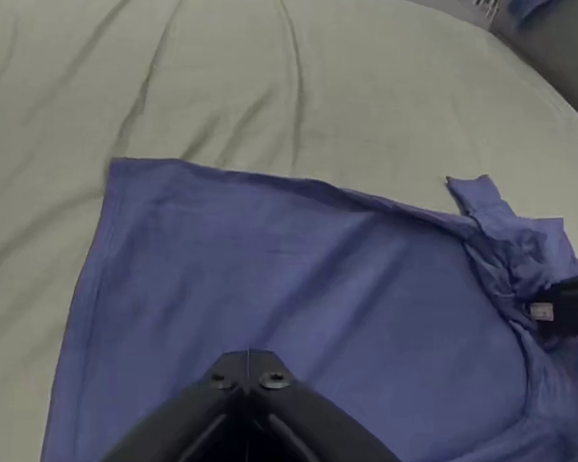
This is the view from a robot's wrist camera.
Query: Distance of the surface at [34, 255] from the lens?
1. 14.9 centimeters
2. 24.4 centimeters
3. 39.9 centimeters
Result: 2
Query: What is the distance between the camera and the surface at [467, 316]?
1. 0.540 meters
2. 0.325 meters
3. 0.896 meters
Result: 2
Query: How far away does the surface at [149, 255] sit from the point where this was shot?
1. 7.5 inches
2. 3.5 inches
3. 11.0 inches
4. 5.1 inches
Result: 3
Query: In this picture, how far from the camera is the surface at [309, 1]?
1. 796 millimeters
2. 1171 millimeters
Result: 1
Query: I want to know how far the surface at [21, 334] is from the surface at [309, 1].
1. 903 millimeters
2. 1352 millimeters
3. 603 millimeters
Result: 1
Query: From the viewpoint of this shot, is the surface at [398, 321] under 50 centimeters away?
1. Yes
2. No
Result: 1
